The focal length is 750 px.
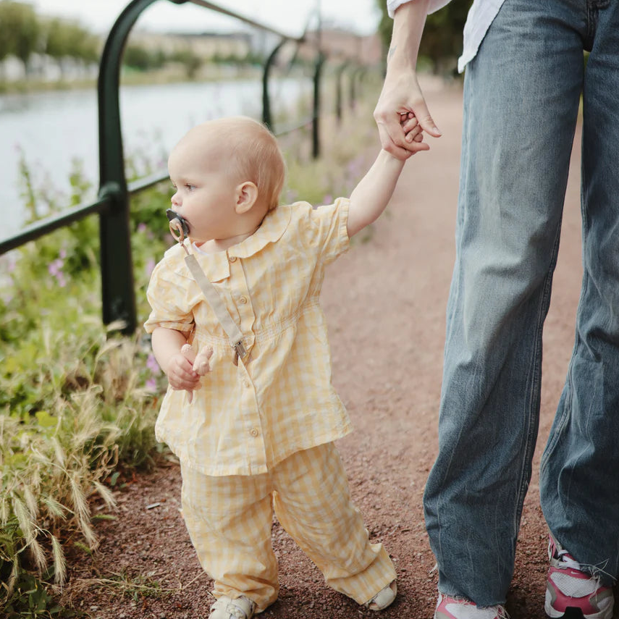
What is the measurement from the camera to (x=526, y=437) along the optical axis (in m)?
1.53

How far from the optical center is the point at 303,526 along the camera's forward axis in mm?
1679

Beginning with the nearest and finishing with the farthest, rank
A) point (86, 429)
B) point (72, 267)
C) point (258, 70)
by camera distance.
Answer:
point (86, 429), point (72, 267), point (258, 70)

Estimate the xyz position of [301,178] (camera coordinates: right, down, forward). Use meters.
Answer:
(-0.06, -1.06, 6.03)

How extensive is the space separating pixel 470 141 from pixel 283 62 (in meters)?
6.15

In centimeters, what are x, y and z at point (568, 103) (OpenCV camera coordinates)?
(47, -38, 137)

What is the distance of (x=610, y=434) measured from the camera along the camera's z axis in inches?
62.8

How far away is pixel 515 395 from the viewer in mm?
1501

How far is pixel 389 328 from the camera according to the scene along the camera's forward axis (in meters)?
3.84

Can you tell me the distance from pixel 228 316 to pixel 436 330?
2.46 m

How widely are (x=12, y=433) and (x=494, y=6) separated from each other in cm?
173

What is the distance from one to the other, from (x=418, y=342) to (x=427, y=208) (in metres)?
3.49

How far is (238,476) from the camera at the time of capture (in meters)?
1.59

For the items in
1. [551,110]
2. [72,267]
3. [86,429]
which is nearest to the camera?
[551,110]

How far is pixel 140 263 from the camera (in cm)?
402

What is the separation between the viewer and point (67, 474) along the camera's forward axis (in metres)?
2.02

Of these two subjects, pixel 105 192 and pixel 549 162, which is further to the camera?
pixel 105 192

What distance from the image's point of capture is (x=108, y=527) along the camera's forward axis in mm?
2106

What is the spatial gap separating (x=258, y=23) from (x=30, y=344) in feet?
7.55

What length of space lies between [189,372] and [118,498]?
1.01m

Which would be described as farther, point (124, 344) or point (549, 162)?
point (124, 344)

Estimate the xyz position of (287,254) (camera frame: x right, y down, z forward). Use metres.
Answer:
(-0.05, -0.11, 1.52)

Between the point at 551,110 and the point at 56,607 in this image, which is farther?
the point at 56,607
